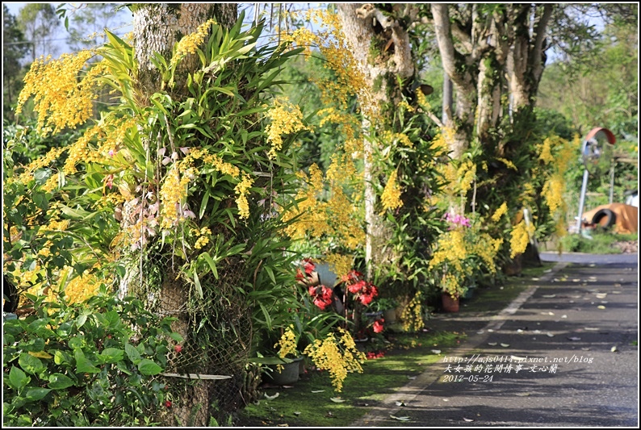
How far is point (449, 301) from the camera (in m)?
8.891
